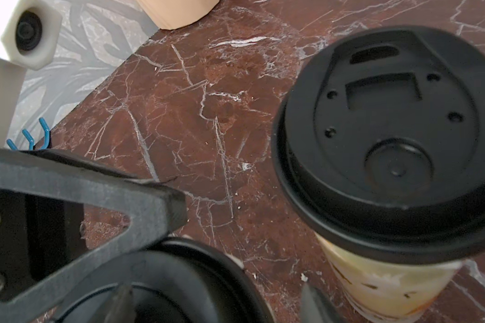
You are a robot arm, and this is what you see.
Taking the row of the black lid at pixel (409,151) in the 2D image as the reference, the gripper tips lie below it.
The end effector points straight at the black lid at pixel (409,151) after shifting 63 mm to the right and 35 mm up.
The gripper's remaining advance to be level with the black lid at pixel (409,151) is 24 mm.
